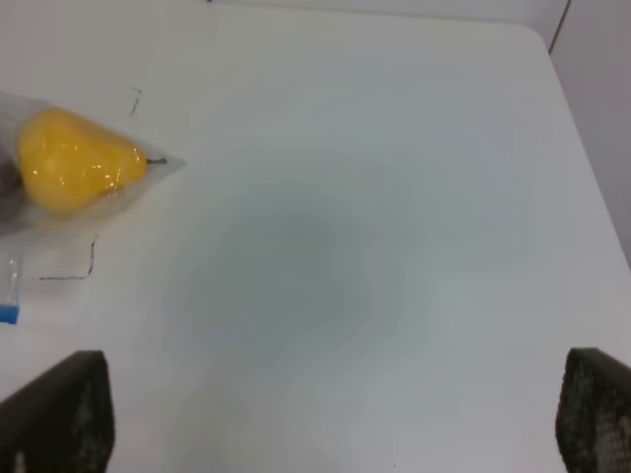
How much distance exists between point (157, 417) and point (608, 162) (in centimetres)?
69.4

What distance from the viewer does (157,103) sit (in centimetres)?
56.7

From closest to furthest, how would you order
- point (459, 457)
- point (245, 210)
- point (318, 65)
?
point (459, 457)
point (245, 210)
point (318, 65)

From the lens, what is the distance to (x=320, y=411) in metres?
0.382

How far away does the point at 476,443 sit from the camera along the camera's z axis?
374 mm

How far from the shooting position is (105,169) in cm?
45.1

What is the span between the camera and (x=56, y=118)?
1.454ft

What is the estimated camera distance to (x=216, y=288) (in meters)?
0.438

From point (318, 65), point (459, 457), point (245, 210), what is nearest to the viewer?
point (459, 457)

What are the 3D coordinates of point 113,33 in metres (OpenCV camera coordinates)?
(-0.212, -0.220, 0.637)

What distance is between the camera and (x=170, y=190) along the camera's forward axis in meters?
0.498

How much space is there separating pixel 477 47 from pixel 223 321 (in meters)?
0.429

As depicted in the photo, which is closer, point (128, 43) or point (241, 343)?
point (241, 343)

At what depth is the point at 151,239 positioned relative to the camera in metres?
0.464

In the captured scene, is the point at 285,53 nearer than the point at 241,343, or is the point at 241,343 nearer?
the point at 241,343

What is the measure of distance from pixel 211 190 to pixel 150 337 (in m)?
0.143

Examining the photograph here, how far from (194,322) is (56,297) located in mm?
101

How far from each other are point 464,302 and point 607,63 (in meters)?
0.429

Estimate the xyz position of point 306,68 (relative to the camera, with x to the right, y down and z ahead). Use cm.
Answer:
(-0.8, -17.7, 61.4)

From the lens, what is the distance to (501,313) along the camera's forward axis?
436 mm

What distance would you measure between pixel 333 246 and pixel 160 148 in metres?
0.185

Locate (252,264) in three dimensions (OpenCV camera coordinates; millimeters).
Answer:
(-46, 19, 453)
